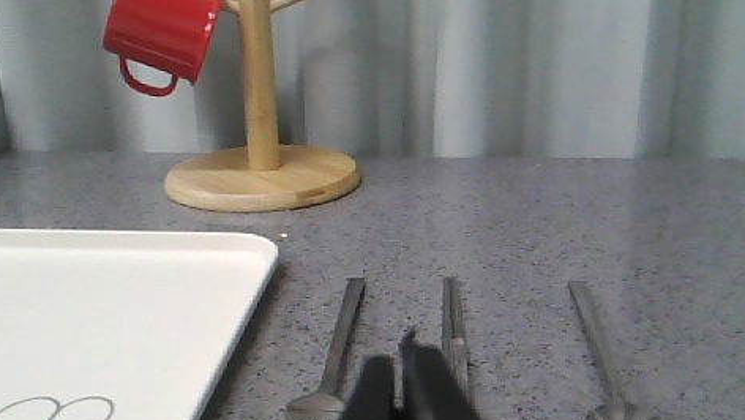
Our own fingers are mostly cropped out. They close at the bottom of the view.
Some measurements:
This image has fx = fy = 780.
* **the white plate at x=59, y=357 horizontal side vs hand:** Left.
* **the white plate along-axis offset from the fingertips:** 20.9 cm.
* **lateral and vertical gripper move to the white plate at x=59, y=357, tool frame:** Left by 15.5 cm / down by 12.3 cm.
